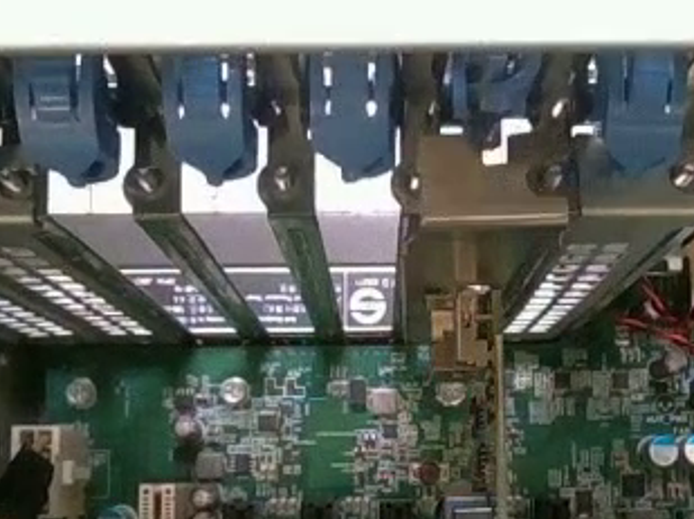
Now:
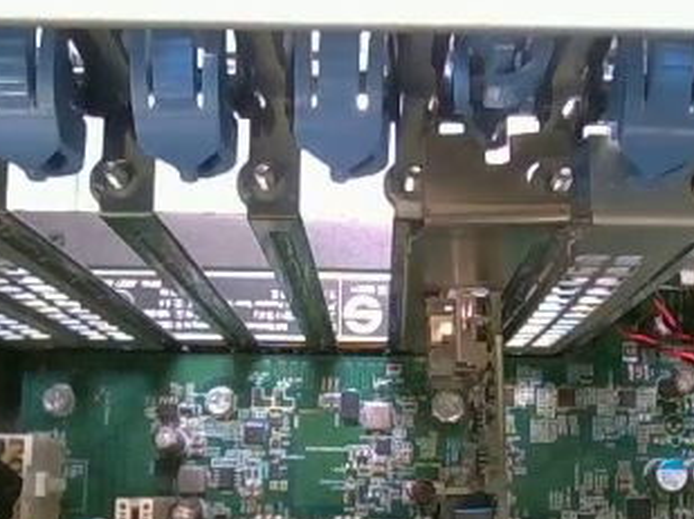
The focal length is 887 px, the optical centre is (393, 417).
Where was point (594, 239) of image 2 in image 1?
[583, 229]
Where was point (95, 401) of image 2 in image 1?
[116, 393]
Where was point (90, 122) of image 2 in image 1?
[124, 132]
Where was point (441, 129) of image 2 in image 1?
[441, 131]
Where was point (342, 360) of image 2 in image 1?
[349, 350]
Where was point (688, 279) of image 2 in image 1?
[675, 265]
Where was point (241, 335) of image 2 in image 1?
[254, 328]
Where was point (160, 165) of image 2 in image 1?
[186, 170]
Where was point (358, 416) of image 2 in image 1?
[365, 402]
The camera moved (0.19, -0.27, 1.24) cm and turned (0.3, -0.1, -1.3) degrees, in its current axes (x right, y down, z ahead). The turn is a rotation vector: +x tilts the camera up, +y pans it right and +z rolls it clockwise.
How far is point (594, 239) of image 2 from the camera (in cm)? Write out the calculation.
In image 1: (583, 229)
Lens distortion: small
Corrected for the turn = (583, 229) rotated by (-0.3, 0.1, 1.3) degrees = (589, 238)
Shift in x = 589 - 594 = -5 px, too small to triangulate
Depth by eye ≈ 12.9 cm
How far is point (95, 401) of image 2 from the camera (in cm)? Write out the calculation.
In image 1: (116, 393)
Lens distortion: small
Corrected for the turn = (116, 393) rotated by (-0.3, 0.1, 1.3) degrees = (118, 391)
Shift in x = 118 - 95 = 23 px
Pixels from centre = 118 - 393 = -275 px
Depth = (focal length * move right - pixels from centre * move ahead) / shift = (887 * 0.19 - (-275) * 1.24) / 23 = (168.53 - (-341)) / 23 = 509.53 / 23 = 22.2 cm
